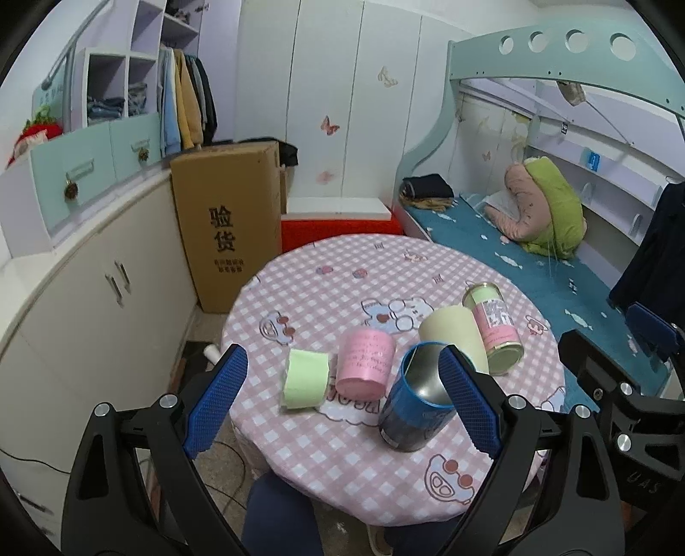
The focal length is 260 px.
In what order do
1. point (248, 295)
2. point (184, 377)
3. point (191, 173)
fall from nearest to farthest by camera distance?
point (248, 295)
point (191, 173)
point (184, 377)

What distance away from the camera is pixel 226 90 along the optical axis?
1.171 m

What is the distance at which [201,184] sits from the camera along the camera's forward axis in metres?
0.911

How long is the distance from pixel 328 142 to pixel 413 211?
27.84 inches

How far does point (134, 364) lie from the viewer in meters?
0.632

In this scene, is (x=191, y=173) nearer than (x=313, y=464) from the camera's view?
No

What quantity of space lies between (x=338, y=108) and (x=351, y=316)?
1516 mm

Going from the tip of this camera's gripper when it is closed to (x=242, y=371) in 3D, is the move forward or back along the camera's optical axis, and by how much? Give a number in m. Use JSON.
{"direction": "back", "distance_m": 0.026}

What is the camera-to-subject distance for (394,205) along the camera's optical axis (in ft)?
5.971

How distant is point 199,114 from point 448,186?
1544 millimetres

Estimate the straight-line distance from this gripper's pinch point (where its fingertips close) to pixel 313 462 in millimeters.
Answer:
176

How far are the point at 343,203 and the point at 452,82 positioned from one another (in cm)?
117.3

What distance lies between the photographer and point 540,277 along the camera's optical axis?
1.059 m

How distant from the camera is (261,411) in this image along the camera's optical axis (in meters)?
0.255

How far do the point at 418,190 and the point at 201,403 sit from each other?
5.481ft

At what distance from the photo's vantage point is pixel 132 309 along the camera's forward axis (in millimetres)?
664

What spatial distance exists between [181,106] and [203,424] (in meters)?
1.317

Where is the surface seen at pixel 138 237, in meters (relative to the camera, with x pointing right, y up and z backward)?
(-0.709, 0.131, -0.700)

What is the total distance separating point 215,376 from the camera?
8.4 cm

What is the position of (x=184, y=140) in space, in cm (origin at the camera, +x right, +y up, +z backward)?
(-72.2, 61.3, -92.1)

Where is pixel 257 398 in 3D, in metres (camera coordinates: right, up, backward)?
(-0.099, -0.143, -0.268)

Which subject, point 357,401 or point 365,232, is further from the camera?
point 365,232

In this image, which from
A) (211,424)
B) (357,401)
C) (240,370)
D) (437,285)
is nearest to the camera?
(211,424)

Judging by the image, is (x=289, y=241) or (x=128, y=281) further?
(x=289, y=241)

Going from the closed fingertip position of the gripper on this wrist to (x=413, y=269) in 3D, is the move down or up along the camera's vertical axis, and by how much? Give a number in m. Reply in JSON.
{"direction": "up", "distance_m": 0.045}

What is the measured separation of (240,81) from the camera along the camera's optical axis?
3.945 feet

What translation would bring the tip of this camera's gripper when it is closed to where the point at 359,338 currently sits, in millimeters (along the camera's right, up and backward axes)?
(18, -35, -154)
